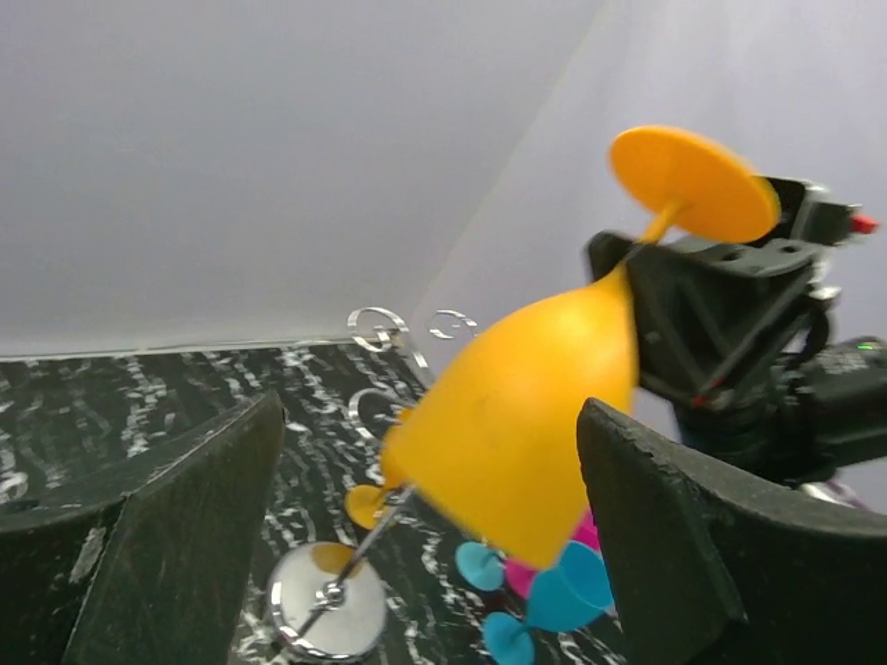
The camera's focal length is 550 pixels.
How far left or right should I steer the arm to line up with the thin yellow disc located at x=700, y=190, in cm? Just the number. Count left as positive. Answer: -11
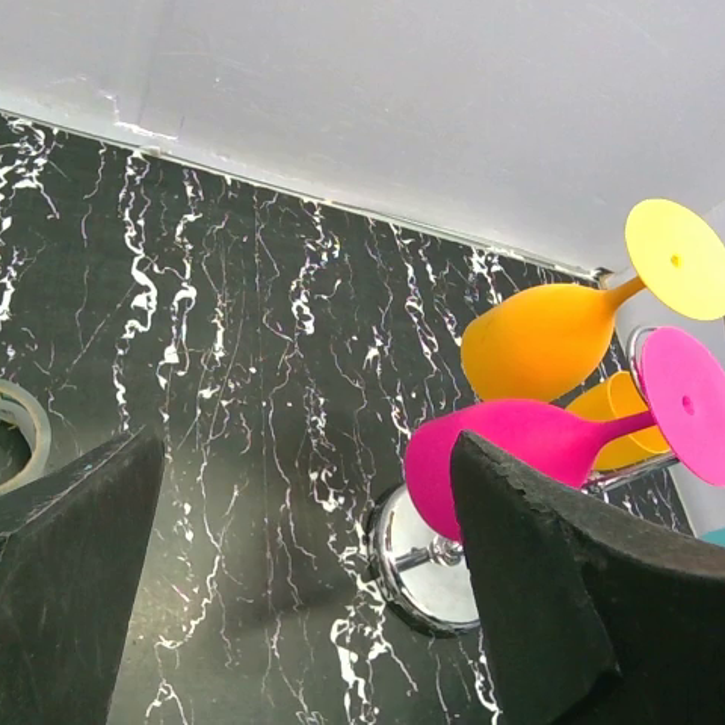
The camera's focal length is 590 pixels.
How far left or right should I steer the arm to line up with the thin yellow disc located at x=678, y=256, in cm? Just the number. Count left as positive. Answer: -21
